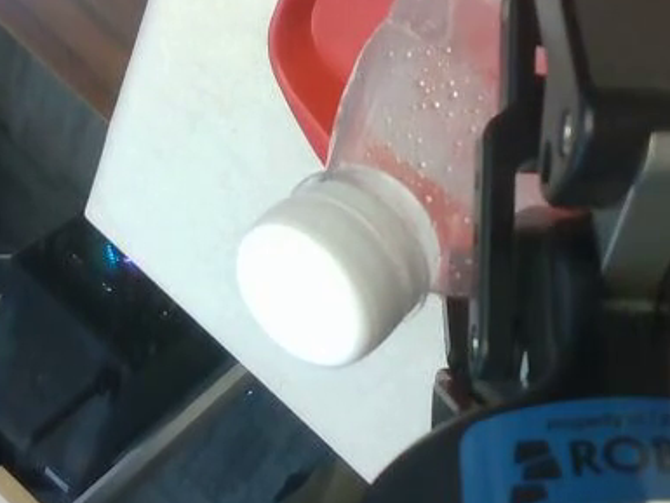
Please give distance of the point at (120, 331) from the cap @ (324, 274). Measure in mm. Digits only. 1312
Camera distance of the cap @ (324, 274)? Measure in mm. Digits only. 185
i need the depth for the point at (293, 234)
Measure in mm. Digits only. 186
